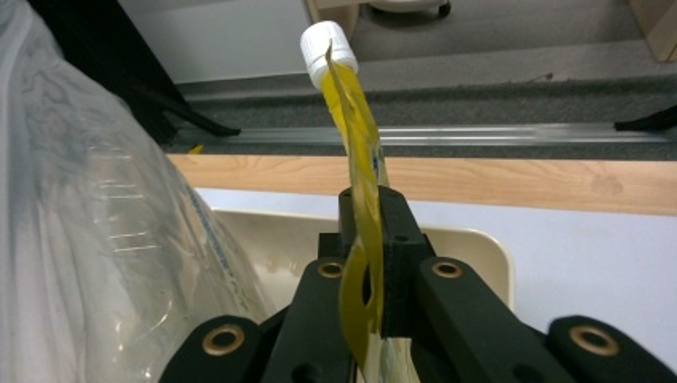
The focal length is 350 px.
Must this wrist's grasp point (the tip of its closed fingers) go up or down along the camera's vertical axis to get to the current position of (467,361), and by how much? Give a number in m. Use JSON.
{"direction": "down", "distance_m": 0.018}

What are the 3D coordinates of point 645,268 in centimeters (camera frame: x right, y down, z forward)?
(22.9, 5.8, 25.6)

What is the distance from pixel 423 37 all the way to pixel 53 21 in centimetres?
137.6

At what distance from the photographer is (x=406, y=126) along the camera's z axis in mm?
1257

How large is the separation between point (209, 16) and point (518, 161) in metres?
1.36

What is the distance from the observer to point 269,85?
1555 mm

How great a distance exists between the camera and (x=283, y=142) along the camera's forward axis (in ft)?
4.50

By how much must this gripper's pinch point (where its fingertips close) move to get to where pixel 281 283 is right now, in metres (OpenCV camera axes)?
(-0.060, 0.078, 0.204)

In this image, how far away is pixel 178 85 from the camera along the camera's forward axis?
168.5cm

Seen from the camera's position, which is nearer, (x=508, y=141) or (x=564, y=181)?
(x=564, y=181)

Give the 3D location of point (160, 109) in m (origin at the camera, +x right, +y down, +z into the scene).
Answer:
(-0.743, -0.343, 1.446)

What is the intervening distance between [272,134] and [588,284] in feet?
4.20

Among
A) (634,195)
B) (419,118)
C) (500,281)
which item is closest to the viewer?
(500,281)

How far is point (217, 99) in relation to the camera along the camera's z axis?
1657 millimetres

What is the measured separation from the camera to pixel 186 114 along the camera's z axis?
1.40 meters

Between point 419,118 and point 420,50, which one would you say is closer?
point 419,118

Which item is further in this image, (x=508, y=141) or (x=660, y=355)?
(x=508, y=141)

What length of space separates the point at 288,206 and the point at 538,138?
1009 mm

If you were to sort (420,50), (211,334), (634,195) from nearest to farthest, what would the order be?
1. (211,334)
2. (634,195)
3. (420,50)

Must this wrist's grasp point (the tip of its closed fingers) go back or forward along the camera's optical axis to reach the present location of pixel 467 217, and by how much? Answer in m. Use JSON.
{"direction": "forward", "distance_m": 0.203}

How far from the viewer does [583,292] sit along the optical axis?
0.26m

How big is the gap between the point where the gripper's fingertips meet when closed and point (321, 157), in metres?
0.33

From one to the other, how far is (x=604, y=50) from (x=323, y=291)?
63.27 inches

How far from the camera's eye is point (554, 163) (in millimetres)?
348

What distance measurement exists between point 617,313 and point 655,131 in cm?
108.7

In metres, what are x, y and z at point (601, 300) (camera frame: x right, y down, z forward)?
(0.192, 0.080, 0.250)

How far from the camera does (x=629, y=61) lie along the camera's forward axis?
1.18 m
